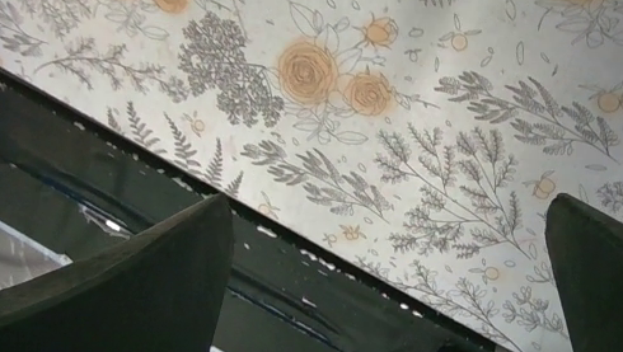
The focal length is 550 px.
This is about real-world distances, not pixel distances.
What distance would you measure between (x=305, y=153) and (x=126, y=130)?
14.0cm

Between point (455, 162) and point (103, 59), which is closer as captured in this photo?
point (455, 162)

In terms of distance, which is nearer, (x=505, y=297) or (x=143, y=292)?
(x=143, y=292)

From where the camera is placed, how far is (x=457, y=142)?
0.324 meters

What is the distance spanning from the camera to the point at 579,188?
0.304 m

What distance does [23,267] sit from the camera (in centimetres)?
51.0

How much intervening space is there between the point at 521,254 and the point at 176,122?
249mm

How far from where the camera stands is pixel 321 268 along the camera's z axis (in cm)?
39.4

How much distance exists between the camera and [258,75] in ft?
1.182

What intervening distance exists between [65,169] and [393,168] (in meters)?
0.262

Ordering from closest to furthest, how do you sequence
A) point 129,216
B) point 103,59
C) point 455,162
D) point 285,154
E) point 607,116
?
1. point 607,116
2. point 455,162
3. point 285,154
4. point 103,59
5. point 129,216

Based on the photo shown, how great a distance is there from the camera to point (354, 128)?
0.347m

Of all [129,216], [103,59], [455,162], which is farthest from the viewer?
[129,216]

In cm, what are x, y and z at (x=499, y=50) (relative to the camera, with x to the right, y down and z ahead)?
(10.5, -7.1, 29.5)

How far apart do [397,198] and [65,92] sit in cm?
25.8

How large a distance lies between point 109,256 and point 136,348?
0.057 ft

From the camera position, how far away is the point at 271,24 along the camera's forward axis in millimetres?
344

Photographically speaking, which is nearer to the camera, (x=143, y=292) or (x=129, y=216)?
(x=143, y=292)

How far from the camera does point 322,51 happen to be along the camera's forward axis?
1.106 feet

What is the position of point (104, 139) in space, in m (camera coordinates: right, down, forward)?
(-0.150, -0.028, 0.430)

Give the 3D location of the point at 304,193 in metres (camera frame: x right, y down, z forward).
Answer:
(-0.003, 0.011, 0.378)

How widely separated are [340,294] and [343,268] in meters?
0.019

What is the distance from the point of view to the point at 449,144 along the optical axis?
326mm
